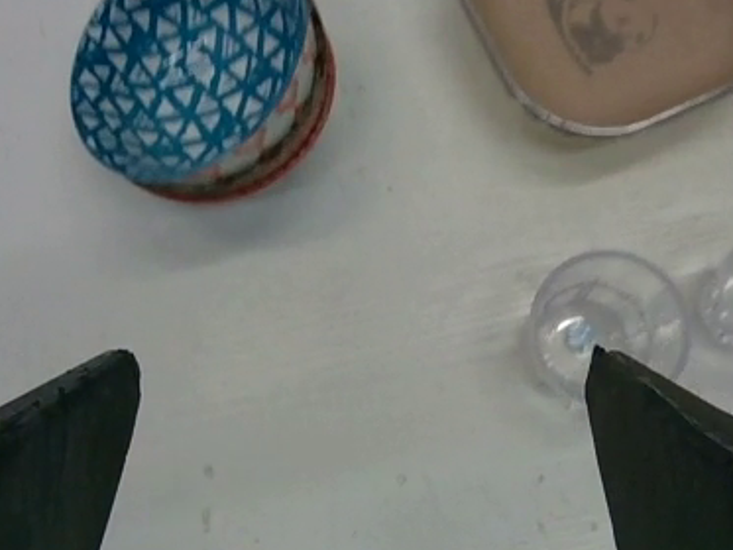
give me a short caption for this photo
a gripper hovers over a pale tabletop with dishes around the edges.
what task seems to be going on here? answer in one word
tidying
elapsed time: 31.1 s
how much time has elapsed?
31.1 seconds
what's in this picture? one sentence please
a gripper's two dark fingers reach over a whitish surface with a blue and white patterned bowl stacked on others, a brownish tray with a metallic rim, and some clear plastic or glass cups.
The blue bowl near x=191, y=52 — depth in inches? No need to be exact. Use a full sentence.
The camera is separated from the blue bowl near x=191, y=52 by 15 inches.
